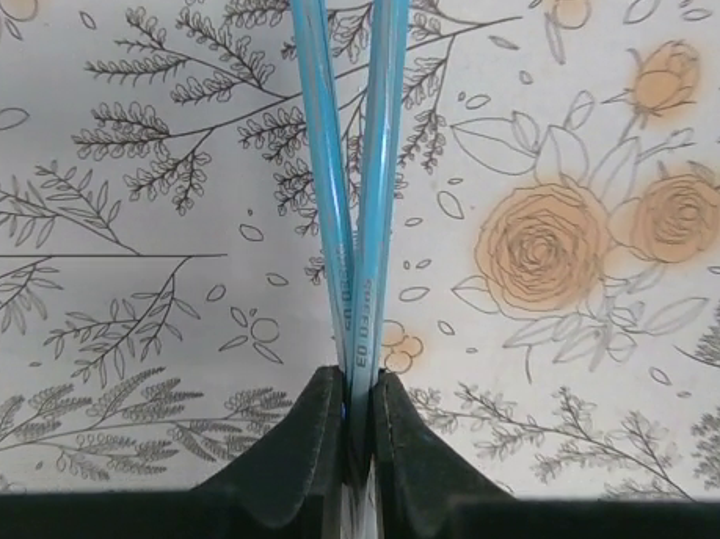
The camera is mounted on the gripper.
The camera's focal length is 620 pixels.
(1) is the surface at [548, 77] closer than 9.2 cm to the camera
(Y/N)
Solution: N.
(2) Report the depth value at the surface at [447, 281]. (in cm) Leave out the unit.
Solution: 18.1
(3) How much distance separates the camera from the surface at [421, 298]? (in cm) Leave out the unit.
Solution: 18.2
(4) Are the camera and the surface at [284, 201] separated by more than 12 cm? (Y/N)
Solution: Y.
